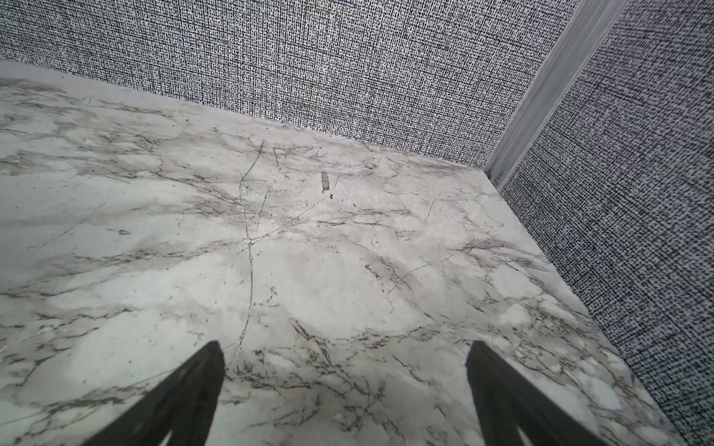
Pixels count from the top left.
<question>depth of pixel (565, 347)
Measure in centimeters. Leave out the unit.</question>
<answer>22.0</answer>
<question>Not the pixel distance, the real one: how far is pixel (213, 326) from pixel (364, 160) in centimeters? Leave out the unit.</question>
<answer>29.9</answer>
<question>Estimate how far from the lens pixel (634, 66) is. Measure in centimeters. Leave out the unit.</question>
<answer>31.7</answer>
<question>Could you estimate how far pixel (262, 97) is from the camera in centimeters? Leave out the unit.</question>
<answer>45.4</answer>
